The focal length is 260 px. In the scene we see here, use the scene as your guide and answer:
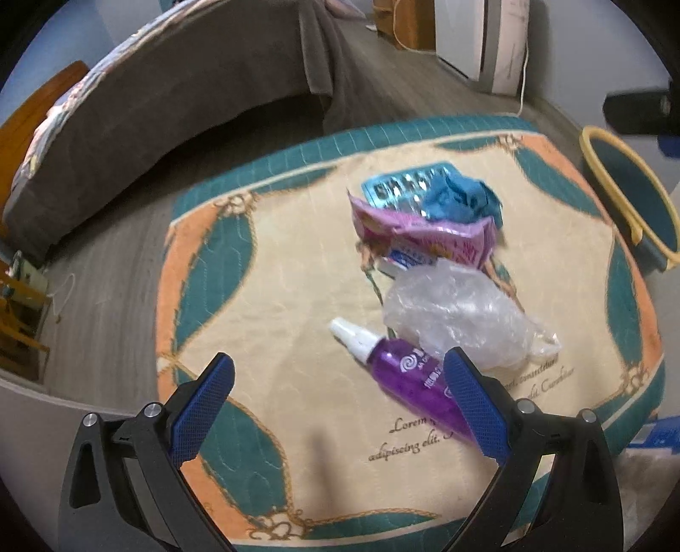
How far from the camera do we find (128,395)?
424 mm

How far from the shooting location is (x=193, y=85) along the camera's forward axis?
1.473ft

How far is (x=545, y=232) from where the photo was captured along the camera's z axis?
0.19m

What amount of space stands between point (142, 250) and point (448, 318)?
31.52 inches

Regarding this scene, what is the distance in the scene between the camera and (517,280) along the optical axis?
18.0 cm

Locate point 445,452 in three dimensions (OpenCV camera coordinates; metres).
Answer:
(0.070, 0.115, 0.137)

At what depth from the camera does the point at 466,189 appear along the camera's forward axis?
164 millimetres

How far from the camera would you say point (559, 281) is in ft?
0.55

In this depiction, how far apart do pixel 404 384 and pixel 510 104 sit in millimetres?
1094

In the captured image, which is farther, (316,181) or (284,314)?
(316,181)

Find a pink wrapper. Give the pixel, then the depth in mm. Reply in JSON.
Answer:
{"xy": [425, 238], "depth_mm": 169}

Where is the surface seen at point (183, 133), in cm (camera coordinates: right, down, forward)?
(-45.0, -42.4, 56.3)

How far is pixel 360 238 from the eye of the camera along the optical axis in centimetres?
21.9

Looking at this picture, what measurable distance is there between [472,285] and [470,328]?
0.03 metres

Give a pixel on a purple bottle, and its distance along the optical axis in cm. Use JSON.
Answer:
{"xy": [408, 378], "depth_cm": 14.2}

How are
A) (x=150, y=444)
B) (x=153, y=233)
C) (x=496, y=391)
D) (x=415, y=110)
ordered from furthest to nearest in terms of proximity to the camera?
(x=415, y=110) → (x=153, y=233) → (x=496, y=391) → (x=150, y=444)

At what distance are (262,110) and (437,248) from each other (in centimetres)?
97.2

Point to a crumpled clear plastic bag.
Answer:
[459,314]

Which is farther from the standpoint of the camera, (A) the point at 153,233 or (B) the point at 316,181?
(A) the point at 153,233

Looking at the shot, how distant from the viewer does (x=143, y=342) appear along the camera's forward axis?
0.48 m
